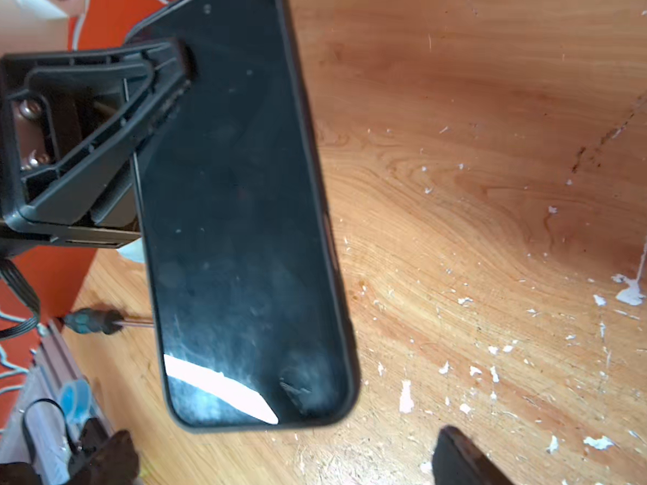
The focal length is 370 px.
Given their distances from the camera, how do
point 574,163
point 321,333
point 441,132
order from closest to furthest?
point 321,333
point 574,163
point 441,132

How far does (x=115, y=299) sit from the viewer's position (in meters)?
0.478

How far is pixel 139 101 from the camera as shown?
0.127 m

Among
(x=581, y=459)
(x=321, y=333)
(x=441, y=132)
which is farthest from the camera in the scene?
(x=441, y=132)

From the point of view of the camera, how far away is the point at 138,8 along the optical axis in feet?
1.701

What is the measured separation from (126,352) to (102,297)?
10.7 cm

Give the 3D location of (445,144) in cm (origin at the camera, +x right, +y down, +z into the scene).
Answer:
(9.1, -7.1, 29.2)

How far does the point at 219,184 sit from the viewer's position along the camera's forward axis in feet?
0.396

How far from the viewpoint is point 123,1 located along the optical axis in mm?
502

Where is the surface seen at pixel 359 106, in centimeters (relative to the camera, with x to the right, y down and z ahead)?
(3.1, -11.7, 34.3)

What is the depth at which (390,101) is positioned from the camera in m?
0.327

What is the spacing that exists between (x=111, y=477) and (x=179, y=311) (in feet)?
0.179

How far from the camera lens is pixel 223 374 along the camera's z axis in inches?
4.63

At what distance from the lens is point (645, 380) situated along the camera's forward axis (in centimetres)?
20.8

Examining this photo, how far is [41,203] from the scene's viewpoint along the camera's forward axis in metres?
0.126

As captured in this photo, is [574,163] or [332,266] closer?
[332,266]

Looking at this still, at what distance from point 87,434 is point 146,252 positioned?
427 millimetres

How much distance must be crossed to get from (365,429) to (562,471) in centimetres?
11.5

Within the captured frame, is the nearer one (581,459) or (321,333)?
(321,333)

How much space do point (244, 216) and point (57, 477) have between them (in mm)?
544

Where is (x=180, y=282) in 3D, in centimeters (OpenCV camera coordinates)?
(-5.1, 1.3, 12.5)

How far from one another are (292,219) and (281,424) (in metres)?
0.058

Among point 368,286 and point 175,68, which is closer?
point 175,68
